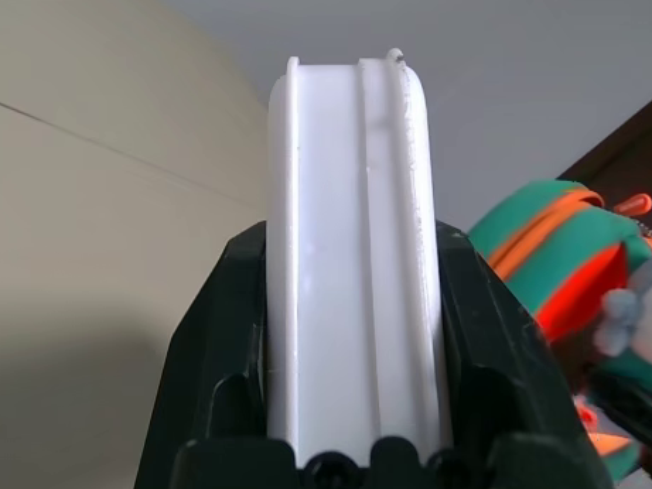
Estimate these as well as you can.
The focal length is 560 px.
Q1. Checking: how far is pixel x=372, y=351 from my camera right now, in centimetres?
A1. I'd estimate 8.6cm.

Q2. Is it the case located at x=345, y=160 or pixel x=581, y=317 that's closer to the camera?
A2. The case located at x=345, y=160 is closer to the camera.

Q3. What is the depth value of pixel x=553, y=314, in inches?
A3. Maybe 14.0in.

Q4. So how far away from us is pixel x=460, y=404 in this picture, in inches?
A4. That's 3.2in.

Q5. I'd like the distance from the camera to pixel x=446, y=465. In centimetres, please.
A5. 6.9cm, roughly.

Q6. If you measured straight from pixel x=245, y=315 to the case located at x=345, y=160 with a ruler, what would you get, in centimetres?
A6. Best guess: 3.1cm.

